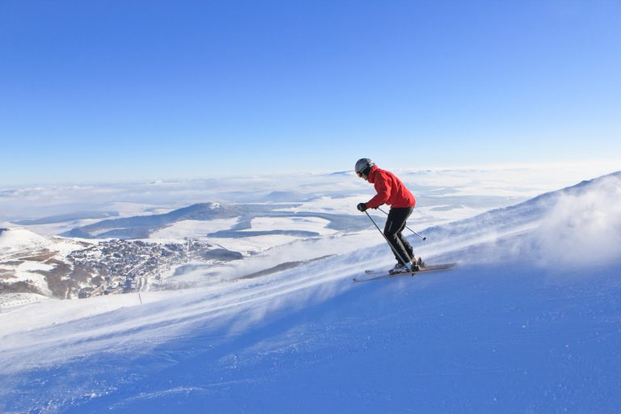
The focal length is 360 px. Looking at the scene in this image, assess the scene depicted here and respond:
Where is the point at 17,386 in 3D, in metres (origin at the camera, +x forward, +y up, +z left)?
(5.13, -2.59, 4.22)

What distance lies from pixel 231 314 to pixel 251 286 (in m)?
5.67

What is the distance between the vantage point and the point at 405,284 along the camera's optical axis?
6387 millimetres

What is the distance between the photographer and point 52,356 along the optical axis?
21.2 feet

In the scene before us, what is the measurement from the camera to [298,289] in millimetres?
8305

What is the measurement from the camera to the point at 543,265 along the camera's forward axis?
558 centimetres

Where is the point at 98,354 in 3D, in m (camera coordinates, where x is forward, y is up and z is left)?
(5.96, -2.47, 3.55)

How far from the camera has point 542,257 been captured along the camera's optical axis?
233 inches

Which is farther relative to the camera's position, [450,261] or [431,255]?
[431,255]

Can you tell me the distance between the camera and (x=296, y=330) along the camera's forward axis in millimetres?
5410

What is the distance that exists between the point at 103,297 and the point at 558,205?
100ft

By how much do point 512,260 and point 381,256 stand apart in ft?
21.5

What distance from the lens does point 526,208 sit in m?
12.8

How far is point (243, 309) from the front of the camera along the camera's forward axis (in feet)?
23.6

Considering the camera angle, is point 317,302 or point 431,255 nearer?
point 317,302

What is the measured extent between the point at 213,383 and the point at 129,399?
3.28 feet

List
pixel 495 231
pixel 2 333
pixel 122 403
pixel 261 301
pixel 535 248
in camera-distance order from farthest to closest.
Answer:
1. pixel 2 333
2. pixel 495 231
3. pixel 261 301
4. pixel 535 248
5. pixel 122 403

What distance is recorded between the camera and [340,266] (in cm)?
1241

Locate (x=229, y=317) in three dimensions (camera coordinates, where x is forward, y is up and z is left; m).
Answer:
(6.75, -2.09, 1.54)

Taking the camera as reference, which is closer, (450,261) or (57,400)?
(57,400)

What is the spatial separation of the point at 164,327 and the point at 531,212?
11464 mm

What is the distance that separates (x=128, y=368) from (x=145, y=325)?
10.4 ft

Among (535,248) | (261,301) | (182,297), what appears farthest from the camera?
(182,297)
